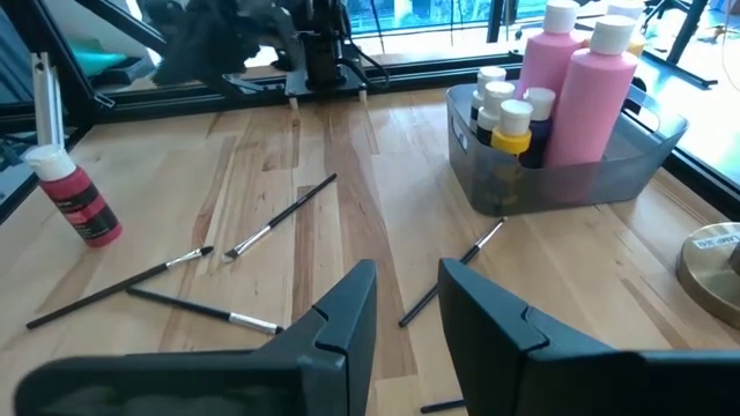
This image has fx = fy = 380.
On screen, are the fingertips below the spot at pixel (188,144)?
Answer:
Yes
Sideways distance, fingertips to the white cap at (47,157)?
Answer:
Left by 283 mm
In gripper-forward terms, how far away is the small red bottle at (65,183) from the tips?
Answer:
About 210 mm
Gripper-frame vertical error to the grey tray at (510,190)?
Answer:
Down by 49 mm
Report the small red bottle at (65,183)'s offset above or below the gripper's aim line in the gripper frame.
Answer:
Down by 36 mm
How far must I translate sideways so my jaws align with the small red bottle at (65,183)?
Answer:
Left by 280 mm
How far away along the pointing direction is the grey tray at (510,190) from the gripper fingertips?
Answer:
About 231 mm
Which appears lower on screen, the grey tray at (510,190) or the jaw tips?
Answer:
The jaw tips
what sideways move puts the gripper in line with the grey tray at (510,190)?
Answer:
Right by 110 mm
